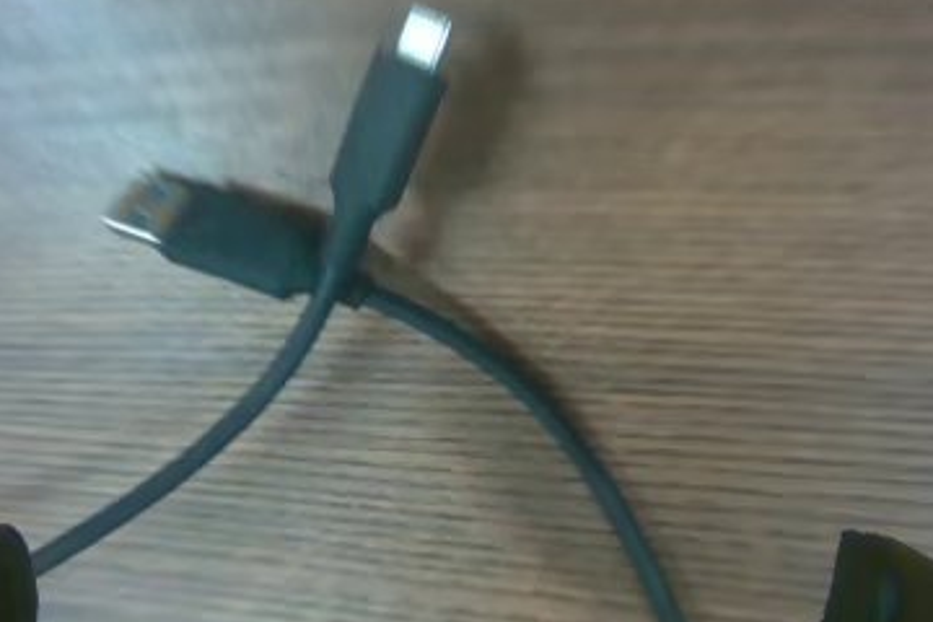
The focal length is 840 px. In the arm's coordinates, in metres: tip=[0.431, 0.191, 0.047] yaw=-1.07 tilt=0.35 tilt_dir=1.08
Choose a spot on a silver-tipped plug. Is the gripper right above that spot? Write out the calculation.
Silver-tipped plug: pixel (403, 89)
Spot straight below the gripper: (505, 418)
Gap right in the image ≈ -0.014 m
Gap up in the image ≈ 0.057 m
Image right, in the arm's axes = (cos(yaw), sin(yaw)) = (cos(-1.07), sin(-1.07)) = (0.480, -0.877)
Image up, in the arm's axes = (-sin(yaw), cos(yaw)) = (0.877, 0.480)
Move = gap right × image right + gap up × image up = -0.014 × (0.480, -0.877) + 0.057 × (0.877, 0.480) = (0.043, 0.040) m
New position = tip + move = (0.431, 0.191) + (0.043, 0.040) = (0.474, 0.231) m
Length of the move = √(0.043² + 0.040²) = 0.059 m
Lined up (within 0.02 m)? 0.059 ≥ 0.02, so no
